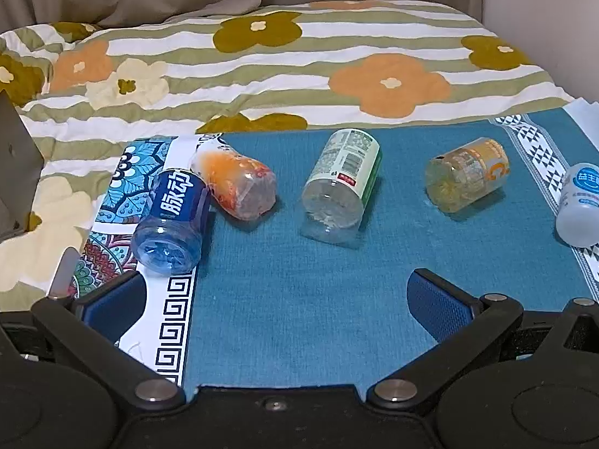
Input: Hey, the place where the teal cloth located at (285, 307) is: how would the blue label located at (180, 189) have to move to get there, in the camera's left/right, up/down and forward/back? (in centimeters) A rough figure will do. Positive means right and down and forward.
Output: 10, 10, -3
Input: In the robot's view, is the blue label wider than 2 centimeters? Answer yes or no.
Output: Yes
